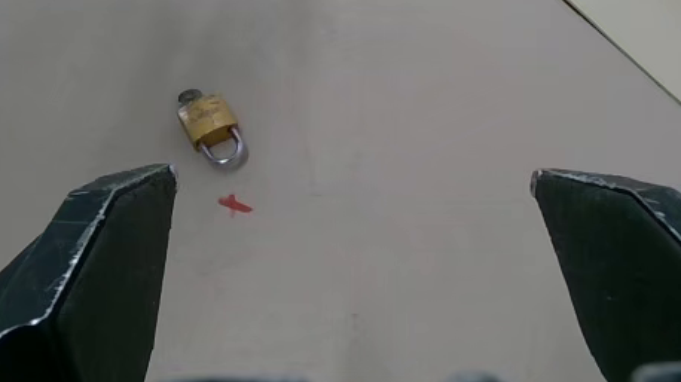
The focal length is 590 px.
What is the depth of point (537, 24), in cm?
31.7
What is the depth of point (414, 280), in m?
0.229
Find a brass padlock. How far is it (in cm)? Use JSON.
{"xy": [210, 124], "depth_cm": 27.0}
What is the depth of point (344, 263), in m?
0.235
